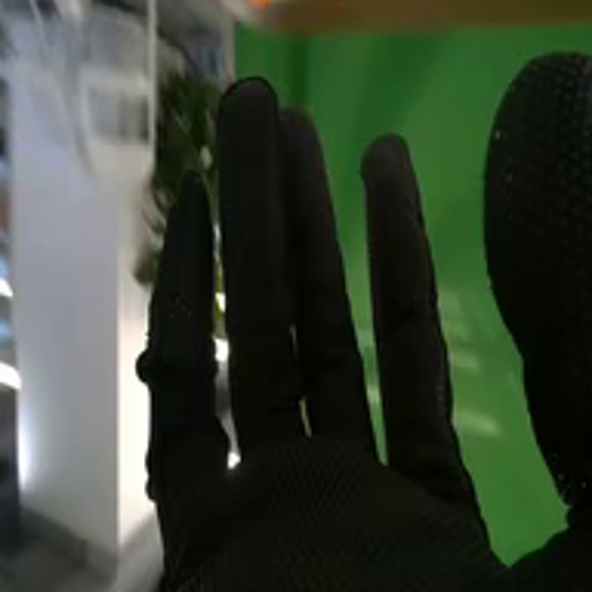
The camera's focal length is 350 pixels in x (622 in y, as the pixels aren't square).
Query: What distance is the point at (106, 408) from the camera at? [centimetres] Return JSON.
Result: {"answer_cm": 266.0}
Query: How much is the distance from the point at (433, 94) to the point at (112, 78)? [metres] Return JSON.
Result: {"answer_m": 2.156}
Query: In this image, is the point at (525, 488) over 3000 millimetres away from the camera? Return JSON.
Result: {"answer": false}
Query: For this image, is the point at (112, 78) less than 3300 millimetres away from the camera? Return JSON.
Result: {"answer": true}
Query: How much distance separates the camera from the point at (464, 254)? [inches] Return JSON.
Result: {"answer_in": 42.4}
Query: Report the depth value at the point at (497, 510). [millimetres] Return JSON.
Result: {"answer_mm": 1092}
